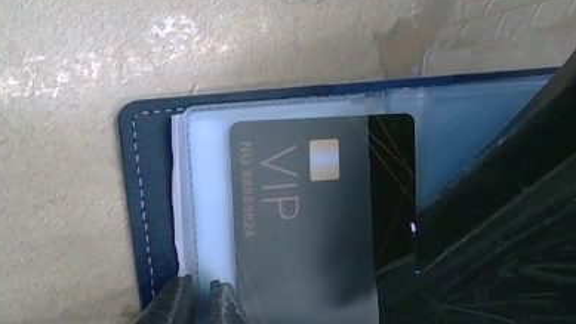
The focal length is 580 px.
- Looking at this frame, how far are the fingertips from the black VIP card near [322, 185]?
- Estimated at 1.7 inches.
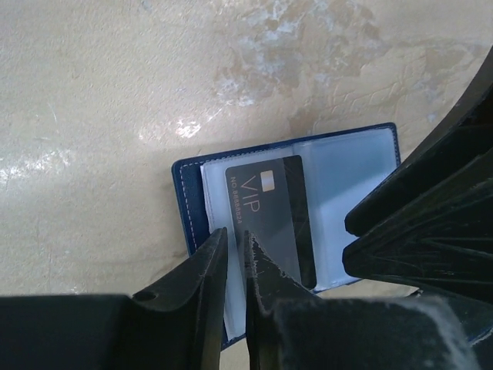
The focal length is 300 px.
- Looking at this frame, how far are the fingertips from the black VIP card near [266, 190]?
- Estimated at 1.3 inches.
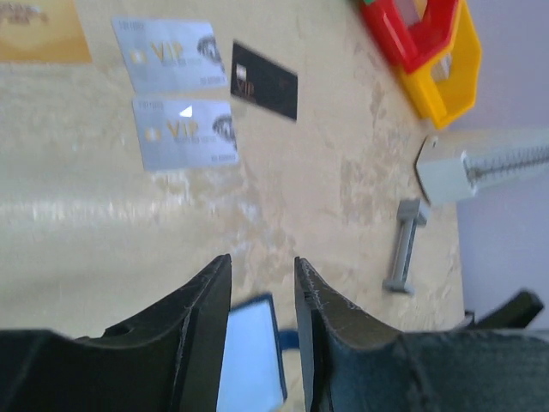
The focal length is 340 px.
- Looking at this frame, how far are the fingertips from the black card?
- Estimated at 8.8 inches.
